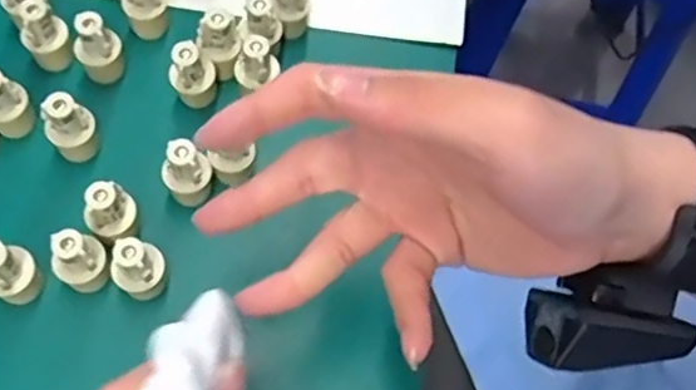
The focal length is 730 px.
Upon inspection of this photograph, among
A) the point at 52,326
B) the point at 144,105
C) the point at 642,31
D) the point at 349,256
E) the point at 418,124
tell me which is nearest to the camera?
the point at 418,124

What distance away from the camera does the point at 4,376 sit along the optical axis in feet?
1.155

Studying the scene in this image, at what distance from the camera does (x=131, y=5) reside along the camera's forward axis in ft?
1.308

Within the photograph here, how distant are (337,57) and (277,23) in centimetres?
5.0

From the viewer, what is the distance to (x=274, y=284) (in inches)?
10.82

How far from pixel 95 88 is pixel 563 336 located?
0.277m

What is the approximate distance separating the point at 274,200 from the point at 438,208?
0.213 ft

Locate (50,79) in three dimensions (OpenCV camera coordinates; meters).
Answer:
(-0.164, -0.064, 0.400)

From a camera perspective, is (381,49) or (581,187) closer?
(581,187)

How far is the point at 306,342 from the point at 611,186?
0.173 meters

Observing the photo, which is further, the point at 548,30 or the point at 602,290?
the point at 548,30

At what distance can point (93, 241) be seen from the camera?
0.344 m

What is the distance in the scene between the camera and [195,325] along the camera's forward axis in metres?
0.248

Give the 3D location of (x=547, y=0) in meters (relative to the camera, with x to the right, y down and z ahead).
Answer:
(0.345, -0.336, 1.258)

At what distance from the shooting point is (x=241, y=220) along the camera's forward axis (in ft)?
0.947

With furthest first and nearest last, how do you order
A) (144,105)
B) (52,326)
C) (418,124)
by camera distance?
1. (144,105)
2. (52,326)
3. (418,124)

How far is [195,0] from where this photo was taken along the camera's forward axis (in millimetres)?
434

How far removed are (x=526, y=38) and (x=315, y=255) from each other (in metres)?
1.098

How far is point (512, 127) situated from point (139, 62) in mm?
258

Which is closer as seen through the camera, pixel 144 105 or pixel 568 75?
pixel 144 105

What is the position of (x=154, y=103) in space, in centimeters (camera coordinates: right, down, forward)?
(-10.7, -5.1, 40.1)

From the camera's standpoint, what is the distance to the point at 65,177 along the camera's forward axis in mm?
381

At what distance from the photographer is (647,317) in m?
0.283
